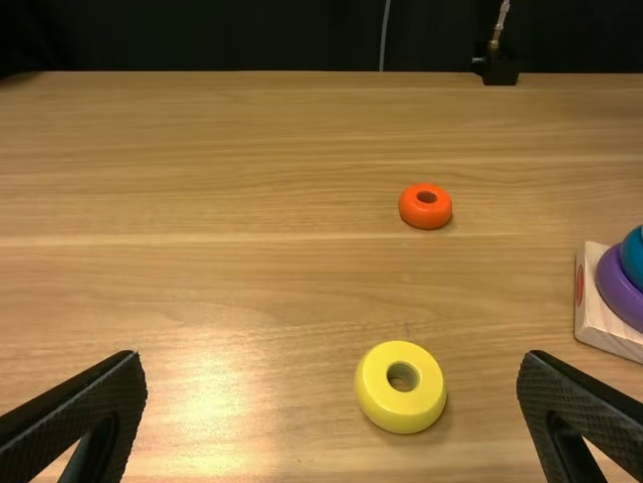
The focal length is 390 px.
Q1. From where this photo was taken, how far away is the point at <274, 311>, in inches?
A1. 10.2 in.

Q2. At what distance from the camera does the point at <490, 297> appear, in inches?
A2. 10.6 in.

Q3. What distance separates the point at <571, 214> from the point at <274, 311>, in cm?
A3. 26.8 cm.

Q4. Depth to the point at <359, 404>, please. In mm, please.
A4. 214 mm.

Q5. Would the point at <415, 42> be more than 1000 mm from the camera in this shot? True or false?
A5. False.

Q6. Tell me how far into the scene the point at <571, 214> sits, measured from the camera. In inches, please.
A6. 13.3 in.

